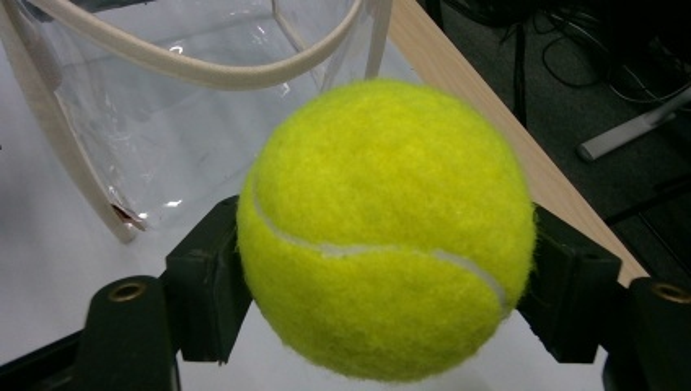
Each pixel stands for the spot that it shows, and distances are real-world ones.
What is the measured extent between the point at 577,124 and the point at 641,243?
47.6 centimetres

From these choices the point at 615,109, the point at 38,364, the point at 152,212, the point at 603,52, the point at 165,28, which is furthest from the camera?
the point at 603,52

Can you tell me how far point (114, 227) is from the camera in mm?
262

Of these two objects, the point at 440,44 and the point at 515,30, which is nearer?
the point at 440,44

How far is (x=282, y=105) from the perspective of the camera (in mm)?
369

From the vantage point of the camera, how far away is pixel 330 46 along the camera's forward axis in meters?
0.142

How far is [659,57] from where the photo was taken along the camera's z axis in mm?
1572

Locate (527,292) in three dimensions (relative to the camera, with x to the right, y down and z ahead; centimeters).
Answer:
(4.3, 2.3, 8.3)

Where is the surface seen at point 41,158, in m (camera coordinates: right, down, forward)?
(-0.266, -0.032, 0.308)

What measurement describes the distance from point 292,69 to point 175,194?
0.231 meters

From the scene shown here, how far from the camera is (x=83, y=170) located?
20.4 cm

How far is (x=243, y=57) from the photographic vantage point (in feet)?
1.273

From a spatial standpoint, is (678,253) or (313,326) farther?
(678,253)

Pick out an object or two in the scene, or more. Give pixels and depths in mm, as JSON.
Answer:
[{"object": "tennis ball", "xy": [383, 233], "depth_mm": 56}, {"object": "bag", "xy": [162, 105], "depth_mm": 349}]

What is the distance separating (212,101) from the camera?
0.359 meters

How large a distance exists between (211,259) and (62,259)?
29.0 cm

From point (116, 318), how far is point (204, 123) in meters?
0.320

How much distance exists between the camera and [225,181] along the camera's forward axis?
0.324 meters
